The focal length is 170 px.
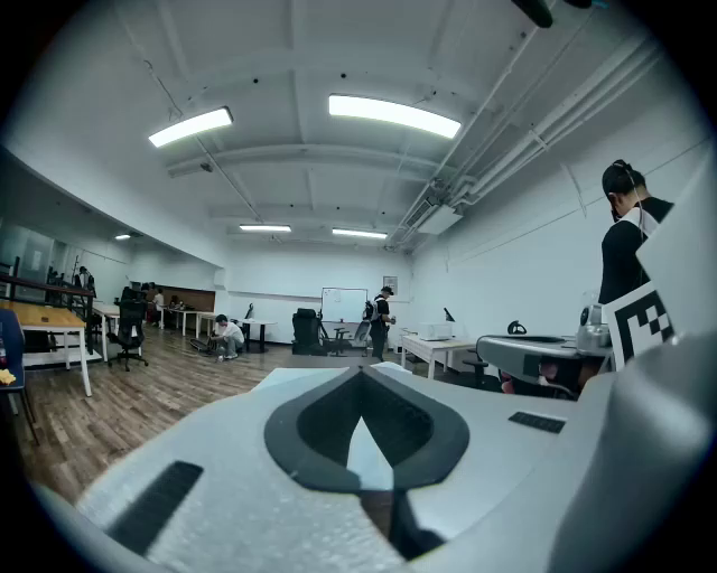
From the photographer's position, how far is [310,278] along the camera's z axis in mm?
4713

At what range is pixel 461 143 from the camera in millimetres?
1763

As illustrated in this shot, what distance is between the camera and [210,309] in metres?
4.084

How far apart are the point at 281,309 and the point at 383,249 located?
134.32 inches

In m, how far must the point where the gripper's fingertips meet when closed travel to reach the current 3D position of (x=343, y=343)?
3.499

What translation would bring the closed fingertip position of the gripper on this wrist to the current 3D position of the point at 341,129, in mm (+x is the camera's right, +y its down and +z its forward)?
(-246, -2172, 1714)

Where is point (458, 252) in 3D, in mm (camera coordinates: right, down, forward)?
(1952, -620, 2994)

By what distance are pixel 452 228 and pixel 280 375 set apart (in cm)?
378.9

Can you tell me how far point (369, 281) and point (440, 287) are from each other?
207.3 centimetres

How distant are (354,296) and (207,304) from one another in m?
4.456

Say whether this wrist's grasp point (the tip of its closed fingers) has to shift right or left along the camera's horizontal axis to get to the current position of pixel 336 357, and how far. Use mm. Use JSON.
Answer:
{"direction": "left", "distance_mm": 199}

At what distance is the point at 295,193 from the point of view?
3.073 m

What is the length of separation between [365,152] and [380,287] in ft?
11.651

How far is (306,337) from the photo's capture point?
283.8cm

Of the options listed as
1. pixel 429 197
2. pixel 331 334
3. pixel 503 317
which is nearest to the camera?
pixel 503 317

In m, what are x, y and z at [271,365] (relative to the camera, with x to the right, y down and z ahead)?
(-1.647, 1.548, 2.824)

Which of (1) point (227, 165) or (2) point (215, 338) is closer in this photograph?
(1) point (227, 165)

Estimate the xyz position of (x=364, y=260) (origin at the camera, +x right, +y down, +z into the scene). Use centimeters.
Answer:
(18.0, -71.6, 501.0)

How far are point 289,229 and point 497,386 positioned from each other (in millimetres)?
4139

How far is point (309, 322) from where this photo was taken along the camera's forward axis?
2945mm

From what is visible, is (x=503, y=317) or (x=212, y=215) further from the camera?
(x=212, y=215)

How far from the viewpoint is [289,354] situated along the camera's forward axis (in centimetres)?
368.2

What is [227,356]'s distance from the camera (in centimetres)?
272.6

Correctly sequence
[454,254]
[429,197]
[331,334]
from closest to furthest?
[429,197]
[454,254]
[331,334]

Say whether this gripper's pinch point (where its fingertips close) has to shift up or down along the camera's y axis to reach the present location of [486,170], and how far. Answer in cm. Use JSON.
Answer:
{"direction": "up", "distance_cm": 161.6}

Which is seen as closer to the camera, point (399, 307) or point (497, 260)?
point (497, 260)

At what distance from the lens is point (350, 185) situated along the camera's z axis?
289.9cm
